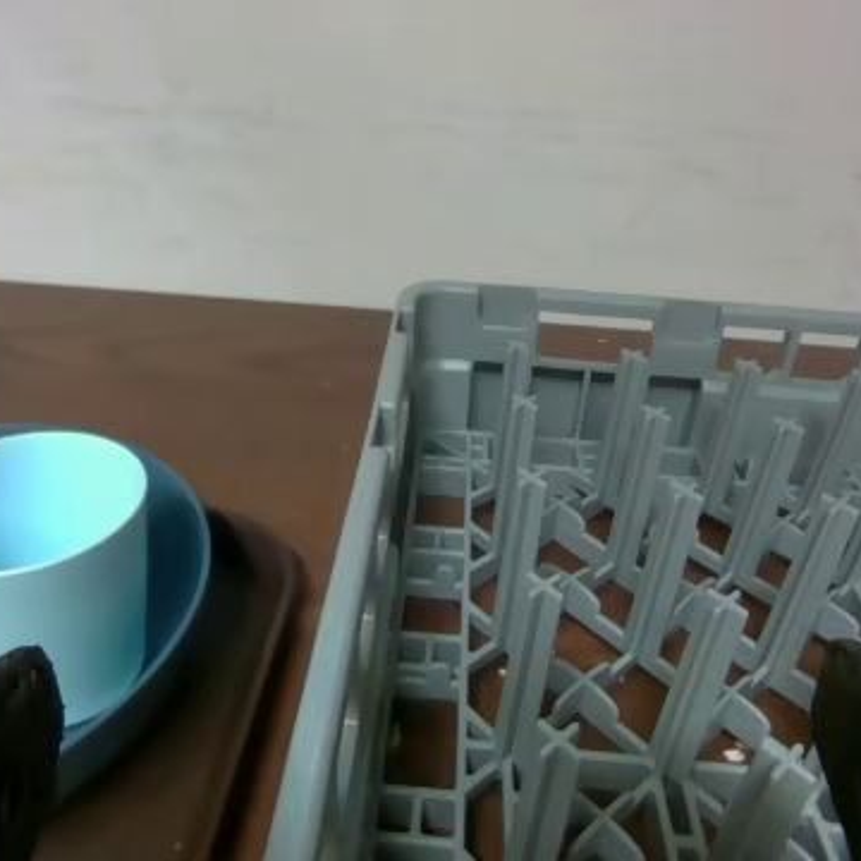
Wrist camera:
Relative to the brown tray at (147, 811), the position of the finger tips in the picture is higher.
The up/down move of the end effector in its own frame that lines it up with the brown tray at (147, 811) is 14.3 cm down.
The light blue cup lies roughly 23.5 cm from the fingertips.
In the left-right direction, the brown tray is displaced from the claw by 8.7 cm left.
